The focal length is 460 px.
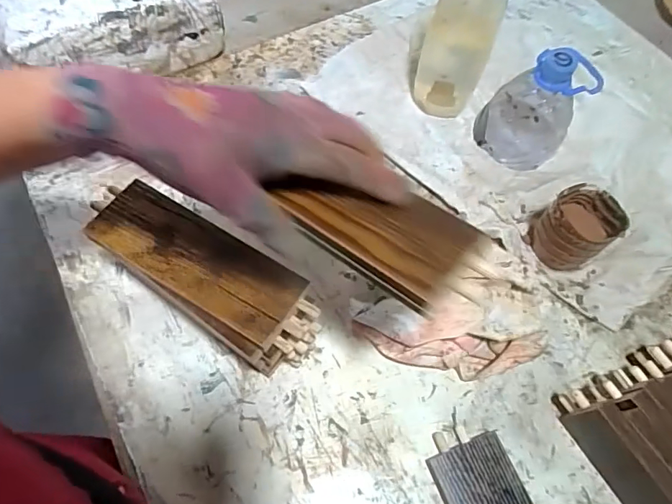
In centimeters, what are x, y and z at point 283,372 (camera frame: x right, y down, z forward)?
(-4.8, 11.2, 42.6)

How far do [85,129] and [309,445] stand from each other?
0.30 m

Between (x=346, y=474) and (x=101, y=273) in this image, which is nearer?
(x=346, y=474)

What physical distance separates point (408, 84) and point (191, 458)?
49.7 cm

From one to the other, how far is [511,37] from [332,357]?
20.61 inches

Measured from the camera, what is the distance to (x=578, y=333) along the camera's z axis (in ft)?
1.51

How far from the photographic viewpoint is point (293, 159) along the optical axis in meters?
0.25

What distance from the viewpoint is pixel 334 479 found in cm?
38.6

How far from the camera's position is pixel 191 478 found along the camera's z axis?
38.0 cm

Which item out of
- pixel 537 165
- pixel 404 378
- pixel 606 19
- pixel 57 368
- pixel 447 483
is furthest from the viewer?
pixel 57 368

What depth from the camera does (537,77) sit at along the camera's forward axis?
18.62 inches

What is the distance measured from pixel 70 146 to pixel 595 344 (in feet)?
1.56

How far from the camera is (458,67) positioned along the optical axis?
0.55 meters

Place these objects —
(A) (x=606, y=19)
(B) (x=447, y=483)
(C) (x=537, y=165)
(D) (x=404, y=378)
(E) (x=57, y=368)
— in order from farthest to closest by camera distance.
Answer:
(E) (x=57, y=368)
(A) (x=606, y=19)
(C) (x=537, y=165)
(D) (x=404, y=378)
(B) (x=447, y=483)

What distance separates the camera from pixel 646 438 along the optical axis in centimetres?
35.6

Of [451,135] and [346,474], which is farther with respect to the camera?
[451,135]

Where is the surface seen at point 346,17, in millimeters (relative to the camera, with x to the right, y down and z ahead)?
(15, -340, 664)

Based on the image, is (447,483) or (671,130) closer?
(447,483)

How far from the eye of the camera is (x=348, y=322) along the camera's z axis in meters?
0.45

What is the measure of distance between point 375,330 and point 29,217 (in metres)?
1.52

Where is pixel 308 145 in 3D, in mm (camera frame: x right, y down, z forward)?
(-15, -58, 247)

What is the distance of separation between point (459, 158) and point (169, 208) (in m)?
0.34

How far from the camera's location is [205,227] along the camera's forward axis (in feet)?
1.27
